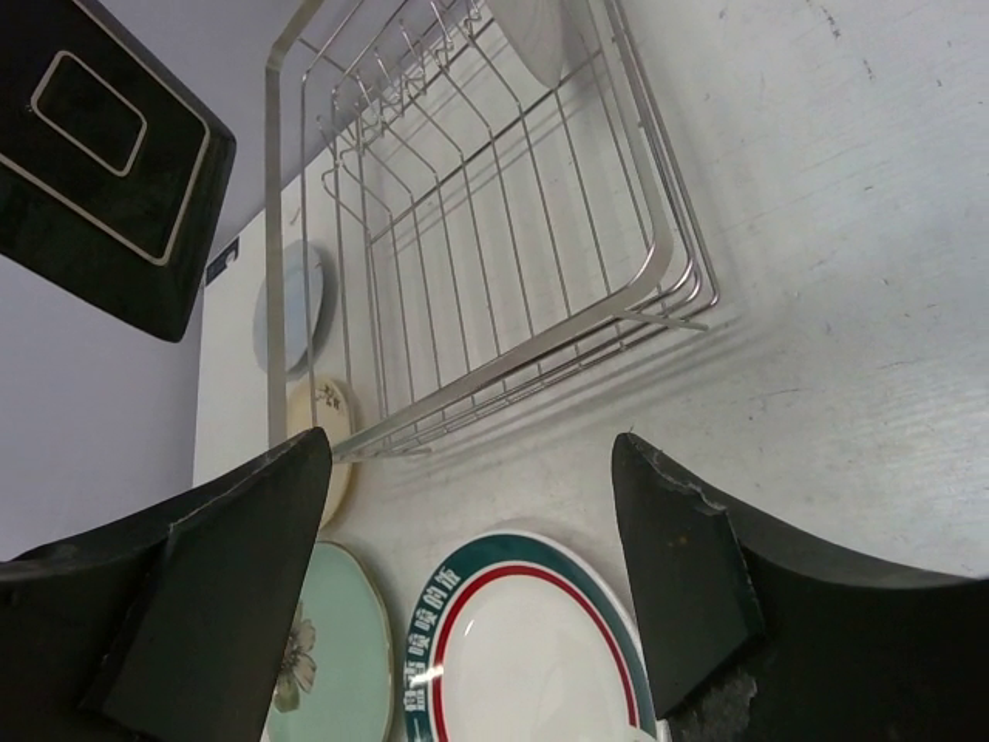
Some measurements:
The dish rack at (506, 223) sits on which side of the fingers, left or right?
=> right
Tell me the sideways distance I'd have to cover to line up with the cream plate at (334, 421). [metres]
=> left: 0.146 m
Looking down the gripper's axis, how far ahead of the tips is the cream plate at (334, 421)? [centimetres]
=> 24.7 cm
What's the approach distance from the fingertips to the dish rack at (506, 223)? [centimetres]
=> 29.6 cm
